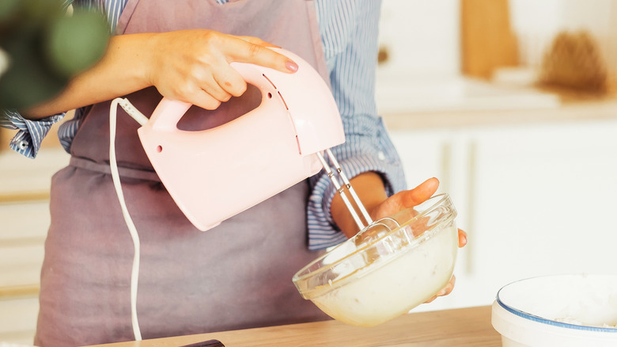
Give the range difference of the spot at (337, 80) relative to the glass mixing bowl at (386, 265). -> 15.5 inches
depth from camera for the pink hand mixer at (240, 150) -> 36.0 inches
Length of the straight line joining the glass mixing bowl at (386, 265) and the pink hand mixer at (240, 150)? -> 7.6 inches
distance camera the spot at (289, 234) -> 46.8 inches
